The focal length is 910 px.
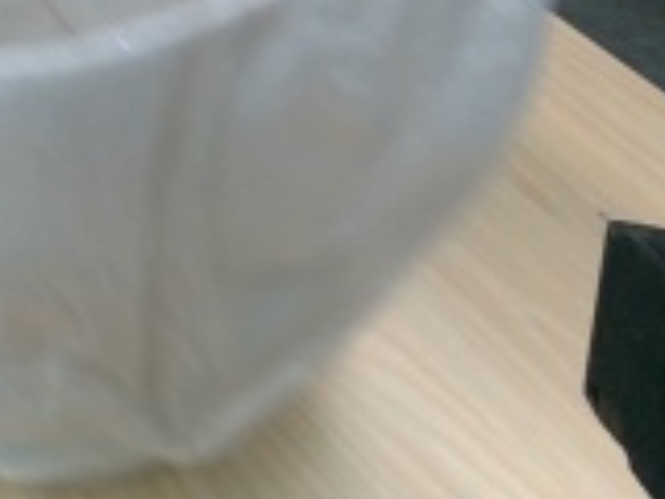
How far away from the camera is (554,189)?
18.44 inches

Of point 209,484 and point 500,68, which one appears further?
point 209,484

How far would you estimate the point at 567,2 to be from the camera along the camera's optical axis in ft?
5.039

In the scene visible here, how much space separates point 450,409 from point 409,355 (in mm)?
29

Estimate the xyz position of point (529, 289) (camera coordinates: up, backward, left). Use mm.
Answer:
(-18, -432, -89)

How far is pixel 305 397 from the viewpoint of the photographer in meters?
0.385

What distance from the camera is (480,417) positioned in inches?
15.39

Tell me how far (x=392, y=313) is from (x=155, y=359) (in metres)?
0.189

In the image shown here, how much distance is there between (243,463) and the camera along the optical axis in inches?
14.34

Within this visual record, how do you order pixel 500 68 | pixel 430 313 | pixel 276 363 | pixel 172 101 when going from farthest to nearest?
pixel 430 313
pixel 276 363
pixel 500 68
pixel 172 101

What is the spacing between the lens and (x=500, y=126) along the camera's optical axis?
234 mm

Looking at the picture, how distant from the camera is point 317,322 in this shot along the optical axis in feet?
0.884

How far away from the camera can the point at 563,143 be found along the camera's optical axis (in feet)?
1.596

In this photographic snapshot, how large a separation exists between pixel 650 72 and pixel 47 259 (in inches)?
55.87

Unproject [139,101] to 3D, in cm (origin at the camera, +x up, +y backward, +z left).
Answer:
(2.7, -16.5, 3.6)

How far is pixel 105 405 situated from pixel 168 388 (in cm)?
1.8

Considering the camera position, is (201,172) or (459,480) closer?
(201,172)

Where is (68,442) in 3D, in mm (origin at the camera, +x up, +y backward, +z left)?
(-59, -269, 81)

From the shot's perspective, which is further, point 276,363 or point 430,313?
point 430,313

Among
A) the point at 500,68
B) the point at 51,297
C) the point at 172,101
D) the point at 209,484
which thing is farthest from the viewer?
the point at 209,484

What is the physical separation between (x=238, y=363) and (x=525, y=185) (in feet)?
0.814

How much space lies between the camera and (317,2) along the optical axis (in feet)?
0.585

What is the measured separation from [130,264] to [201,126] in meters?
0.039
